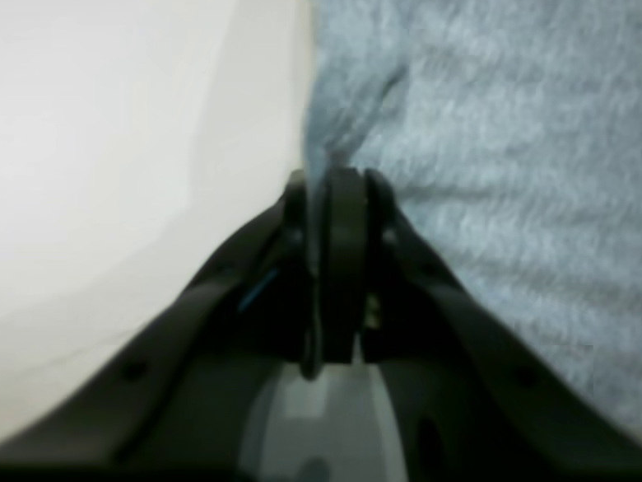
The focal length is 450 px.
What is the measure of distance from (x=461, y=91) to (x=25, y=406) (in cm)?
16.4

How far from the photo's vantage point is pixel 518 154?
5.71 inches

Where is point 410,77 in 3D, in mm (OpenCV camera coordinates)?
(29, -52, 140)

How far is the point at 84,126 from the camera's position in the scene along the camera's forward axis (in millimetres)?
133

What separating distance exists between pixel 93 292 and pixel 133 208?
0.028 meters

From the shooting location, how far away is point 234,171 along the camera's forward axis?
148 millimetres

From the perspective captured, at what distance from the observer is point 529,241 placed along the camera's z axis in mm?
146

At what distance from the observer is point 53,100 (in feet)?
0.428

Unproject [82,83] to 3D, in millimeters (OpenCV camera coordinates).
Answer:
(-70, -46, 132)

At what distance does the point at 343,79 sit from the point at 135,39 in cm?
6.5

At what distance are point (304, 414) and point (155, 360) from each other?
0.341 feet

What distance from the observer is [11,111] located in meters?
0.127

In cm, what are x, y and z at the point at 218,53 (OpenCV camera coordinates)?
(-3.3, -6.1, 14.3)

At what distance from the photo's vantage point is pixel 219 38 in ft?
0.470

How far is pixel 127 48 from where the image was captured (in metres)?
0.135

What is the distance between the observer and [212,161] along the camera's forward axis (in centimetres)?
14.6

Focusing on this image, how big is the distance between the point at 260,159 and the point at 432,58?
0.213ft

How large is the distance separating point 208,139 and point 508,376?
0.115 meters
